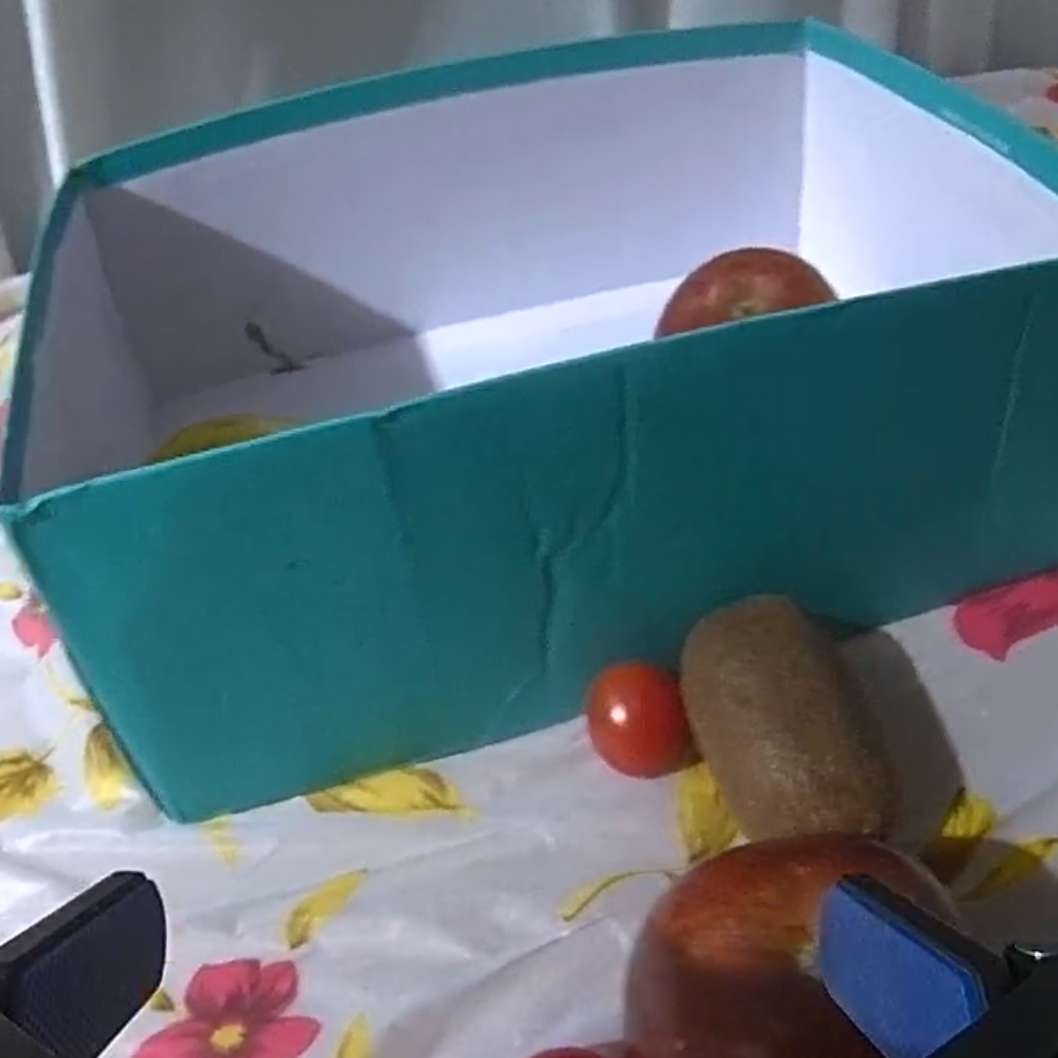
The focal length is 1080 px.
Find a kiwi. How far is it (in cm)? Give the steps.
Pixel: (785, 729)
Endpoints: (709, 768), (861, 692)
Size in the image = sqrt((861 - 709)**2 + (768 - 692)**2) = 170 px
Physical size ~ 3.9 cm
Depth = focal length * physical size / size in the image = 1080 * 3.9 / 170 = 24.8 cm
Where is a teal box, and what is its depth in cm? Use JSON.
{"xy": [513, 495], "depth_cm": 22.0}
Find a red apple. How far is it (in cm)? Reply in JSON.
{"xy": [753, 281], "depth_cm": 31.9}
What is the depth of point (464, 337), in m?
0.413
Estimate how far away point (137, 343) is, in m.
0.390
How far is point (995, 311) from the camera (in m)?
0.219
